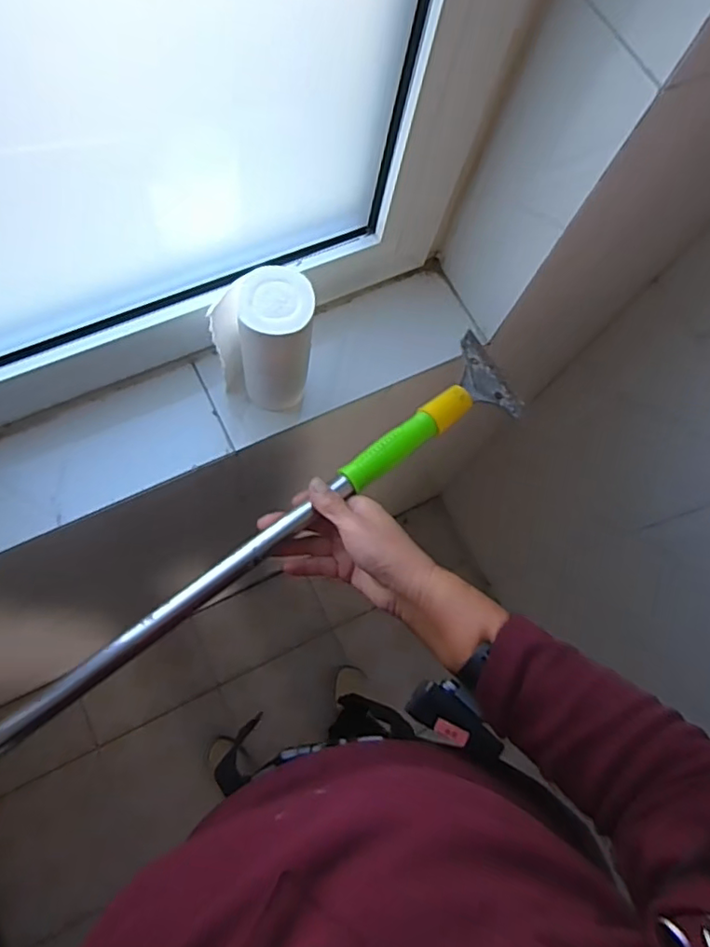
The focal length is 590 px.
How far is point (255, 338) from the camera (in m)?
0.502
